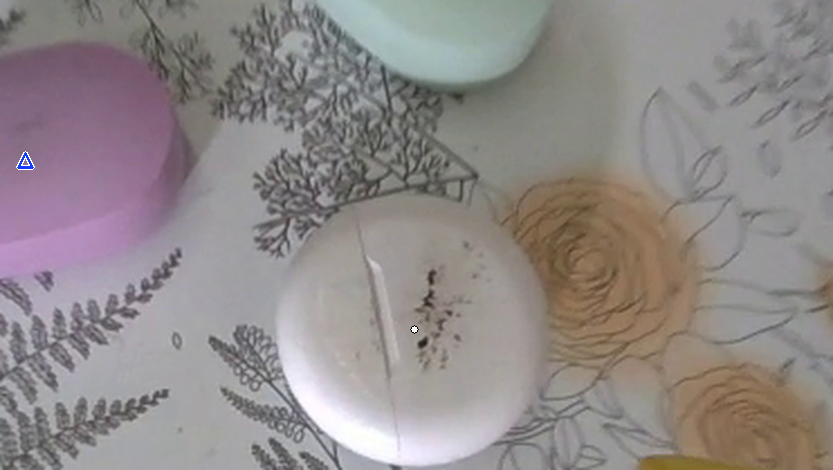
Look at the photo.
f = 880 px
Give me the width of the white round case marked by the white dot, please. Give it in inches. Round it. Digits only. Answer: 2
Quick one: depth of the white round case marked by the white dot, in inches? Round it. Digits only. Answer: 6
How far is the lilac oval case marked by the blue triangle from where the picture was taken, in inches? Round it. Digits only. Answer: 6
